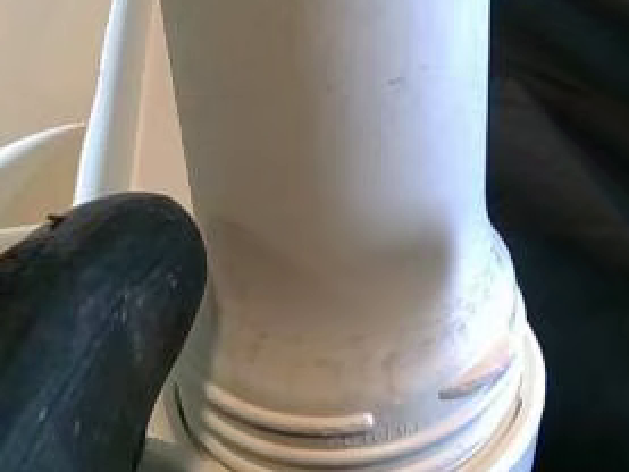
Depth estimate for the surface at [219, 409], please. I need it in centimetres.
The surface at [219, 409] sits about 11cm away.
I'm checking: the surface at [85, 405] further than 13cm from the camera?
no
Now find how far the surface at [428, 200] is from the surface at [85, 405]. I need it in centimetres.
roughly 5cm
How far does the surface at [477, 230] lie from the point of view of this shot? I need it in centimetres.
Somewhere near 11cm.
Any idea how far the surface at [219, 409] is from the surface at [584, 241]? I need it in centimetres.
That's roughly 10cm.
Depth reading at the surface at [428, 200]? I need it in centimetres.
Around 10cm.
